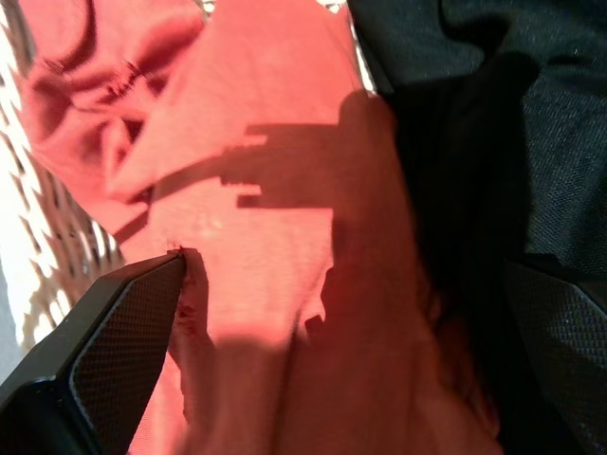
> Tell me the distance from the camera to the point at (42,380). Measure in centimeters.
5.6cm
> Estimate how far from the lens the point at (196,216) is. Measure in centimeters.
11.0cm
> Between the point at (77,345) and the coral-red garment near (274,218), how much farther out is the latter, in centimeters?
4.3cm
> Are the camera and the point at (220,237) less than 4.4cm apart? Answer yes or no.
no
> Taking depth into account, what's the distance between the point at (82,168) and the coral-red garment near (274,218), in centimeters?
6.2cm
> quick q: the point at (82,168) under 20cm from the cam? Answer yes or no.
yes
> the point at (288,276) further than 6cm from cam
Answer yes or no.
yes
